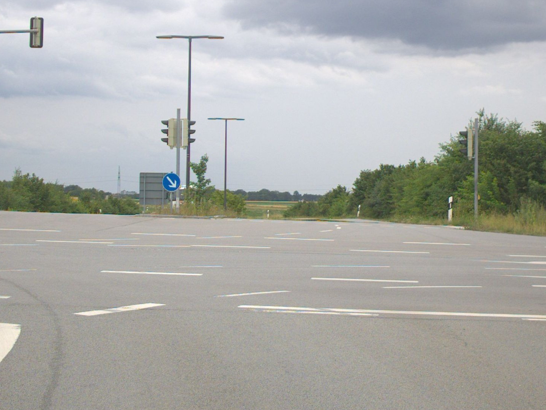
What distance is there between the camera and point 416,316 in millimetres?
13911

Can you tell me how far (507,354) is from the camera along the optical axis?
11.2 metres

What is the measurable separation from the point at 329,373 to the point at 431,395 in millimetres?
1126

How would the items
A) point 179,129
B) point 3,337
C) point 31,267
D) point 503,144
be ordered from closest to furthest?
point 3,337 → point 31,267 → point 179,129 → point 503,144

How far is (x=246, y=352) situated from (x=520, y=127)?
41.1m

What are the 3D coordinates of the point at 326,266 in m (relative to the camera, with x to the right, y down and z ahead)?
(0.83, 0.94, 20.14)

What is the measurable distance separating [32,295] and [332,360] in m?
5.20

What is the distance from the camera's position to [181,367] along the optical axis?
9.99 m

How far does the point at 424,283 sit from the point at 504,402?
8.91m

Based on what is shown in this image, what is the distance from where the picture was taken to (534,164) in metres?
48.4

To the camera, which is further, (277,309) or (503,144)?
(503,144)

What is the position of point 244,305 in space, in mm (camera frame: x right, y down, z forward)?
(-320, 1102, 14398)

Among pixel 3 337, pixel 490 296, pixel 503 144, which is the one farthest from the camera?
pixel 503 144

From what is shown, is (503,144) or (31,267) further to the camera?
(503,144)

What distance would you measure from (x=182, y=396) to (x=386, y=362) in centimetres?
251

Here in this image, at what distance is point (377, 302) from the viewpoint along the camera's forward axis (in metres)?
15.2

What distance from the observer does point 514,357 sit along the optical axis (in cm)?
1096

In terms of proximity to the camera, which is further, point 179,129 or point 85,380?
point 179,129

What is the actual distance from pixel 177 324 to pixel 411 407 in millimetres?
4358

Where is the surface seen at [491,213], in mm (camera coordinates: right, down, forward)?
(6693, 263, 39794)

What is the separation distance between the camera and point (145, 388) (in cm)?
907

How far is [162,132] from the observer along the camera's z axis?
41342 mm

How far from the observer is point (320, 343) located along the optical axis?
458 inches
